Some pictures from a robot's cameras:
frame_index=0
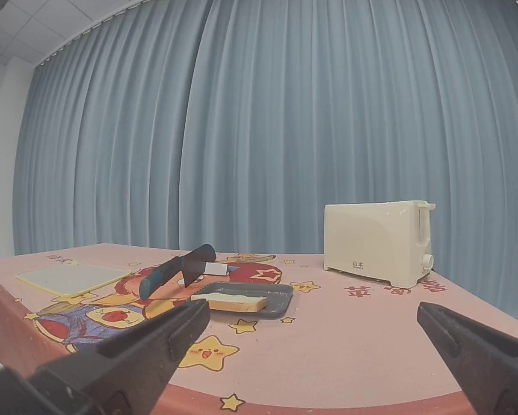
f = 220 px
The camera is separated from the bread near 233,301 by 27.9 cm.
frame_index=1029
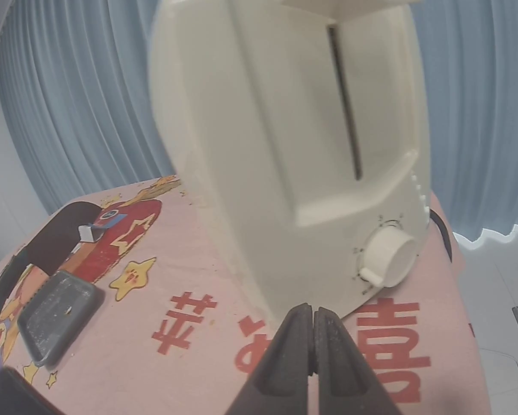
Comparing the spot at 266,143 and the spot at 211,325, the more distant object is the spot at 211,325.
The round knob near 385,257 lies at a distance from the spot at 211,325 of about 12.5 cm.
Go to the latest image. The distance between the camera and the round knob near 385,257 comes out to 8.7 cm.
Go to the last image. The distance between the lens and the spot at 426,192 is 10.8 cm.
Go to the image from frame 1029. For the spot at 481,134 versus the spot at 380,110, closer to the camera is the spot at 380,110.
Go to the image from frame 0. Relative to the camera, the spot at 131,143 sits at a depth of 150.5 cm.
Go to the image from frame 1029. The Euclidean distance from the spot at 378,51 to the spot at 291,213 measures 7.6 cm.
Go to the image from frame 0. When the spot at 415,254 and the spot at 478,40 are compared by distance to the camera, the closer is the spot at 415,254.
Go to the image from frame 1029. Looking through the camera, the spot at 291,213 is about 7.8 cm away.
